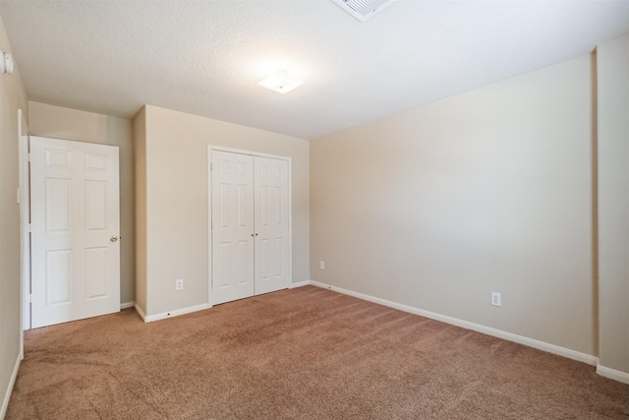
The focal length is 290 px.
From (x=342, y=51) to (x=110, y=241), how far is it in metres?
3.37

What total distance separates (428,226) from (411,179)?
0.59m

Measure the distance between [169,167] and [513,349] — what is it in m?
3.91

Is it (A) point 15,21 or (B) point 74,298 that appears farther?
(B) point 74,298

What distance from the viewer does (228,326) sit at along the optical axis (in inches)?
122

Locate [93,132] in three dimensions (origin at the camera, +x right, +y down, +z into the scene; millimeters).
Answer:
(-2640, -929, 3488)

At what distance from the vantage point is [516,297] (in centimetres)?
265

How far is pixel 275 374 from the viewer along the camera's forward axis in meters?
2.17

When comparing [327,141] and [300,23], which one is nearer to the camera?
[300,23]

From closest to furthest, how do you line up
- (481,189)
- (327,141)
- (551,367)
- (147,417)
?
1. (147,417)
2. (551,367)
3. (481,189)
4. (327,141)

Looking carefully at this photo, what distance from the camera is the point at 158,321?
3230mm

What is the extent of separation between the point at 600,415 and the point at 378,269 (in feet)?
7.53

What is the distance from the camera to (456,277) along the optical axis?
3.06 metres

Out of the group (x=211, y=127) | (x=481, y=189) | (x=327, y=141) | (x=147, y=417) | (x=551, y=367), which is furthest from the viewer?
(x=327, y=141)

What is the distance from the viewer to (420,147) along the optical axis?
11.0ft

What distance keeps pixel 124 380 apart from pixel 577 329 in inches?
138

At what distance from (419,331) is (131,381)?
249 cm

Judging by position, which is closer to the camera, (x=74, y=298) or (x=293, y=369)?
(x=293, y=369)

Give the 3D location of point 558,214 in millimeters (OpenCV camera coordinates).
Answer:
(2030, 41, 2424)

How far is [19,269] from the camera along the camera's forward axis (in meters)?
2.30

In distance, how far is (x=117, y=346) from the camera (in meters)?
2.62

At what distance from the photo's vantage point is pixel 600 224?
7.02ft

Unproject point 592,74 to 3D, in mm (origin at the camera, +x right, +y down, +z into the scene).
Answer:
(2161, -1056, 2270)
